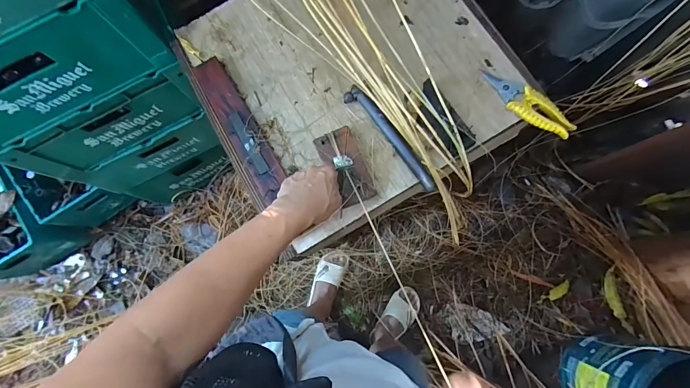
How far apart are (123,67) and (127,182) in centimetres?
47.0

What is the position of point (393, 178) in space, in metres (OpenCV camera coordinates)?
(0.079, -0.025, 0.559)

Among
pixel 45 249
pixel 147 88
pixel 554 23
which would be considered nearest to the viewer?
pixel 147 88

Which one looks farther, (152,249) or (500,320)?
(152,249)

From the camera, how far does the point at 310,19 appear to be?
60.8 centimetres

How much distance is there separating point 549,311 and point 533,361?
0.579 feet

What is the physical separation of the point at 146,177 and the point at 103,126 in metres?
0.28

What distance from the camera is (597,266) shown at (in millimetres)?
1183

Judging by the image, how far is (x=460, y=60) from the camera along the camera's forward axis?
571 millimetres

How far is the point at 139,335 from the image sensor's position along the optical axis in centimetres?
24.1

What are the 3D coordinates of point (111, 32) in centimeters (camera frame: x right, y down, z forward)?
(-42.0, -29.1, 61.6)

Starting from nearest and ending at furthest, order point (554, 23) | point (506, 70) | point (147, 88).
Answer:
point (506, 70) < point (147, 88) < point (554, 23)

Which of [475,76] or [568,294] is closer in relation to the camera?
[475,76]

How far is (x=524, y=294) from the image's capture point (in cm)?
120.4

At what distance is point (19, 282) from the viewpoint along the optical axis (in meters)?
1.39

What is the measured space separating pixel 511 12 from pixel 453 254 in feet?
2.73

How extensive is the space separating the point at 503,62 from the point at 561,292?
3.112 feet

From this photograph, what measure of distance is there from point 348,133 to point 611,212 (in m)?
1.12

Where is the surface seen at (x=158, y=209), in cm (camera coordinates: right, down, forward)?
(-74.7, 6.4, 137.5)

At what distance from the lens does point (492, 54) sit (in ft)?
1.87

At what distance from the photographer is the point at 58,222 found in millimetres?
1174

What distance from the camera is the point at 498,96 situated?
0.56m
